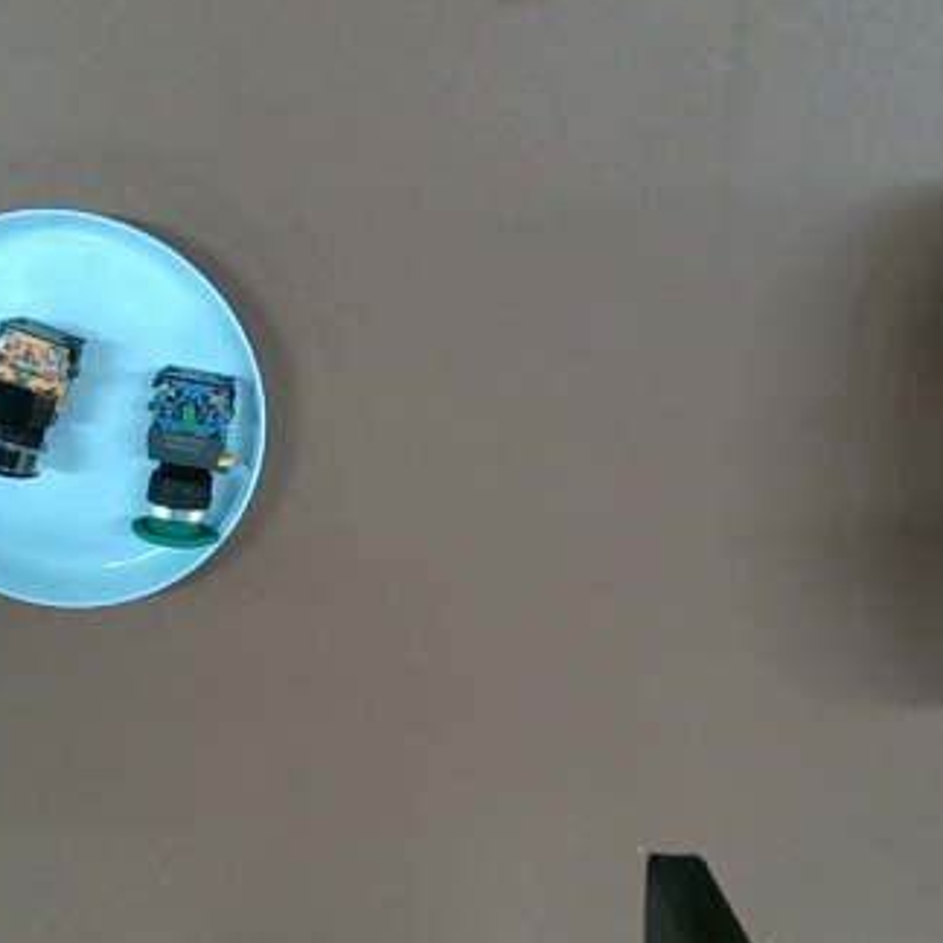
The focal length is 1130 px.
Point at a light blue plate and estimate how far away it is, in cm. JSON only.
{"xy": [48, 542], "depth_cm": 54.2}
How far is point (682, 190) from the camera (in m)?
0.50
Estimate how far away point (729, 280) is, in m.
0.51
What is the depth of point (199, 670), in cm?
56.1
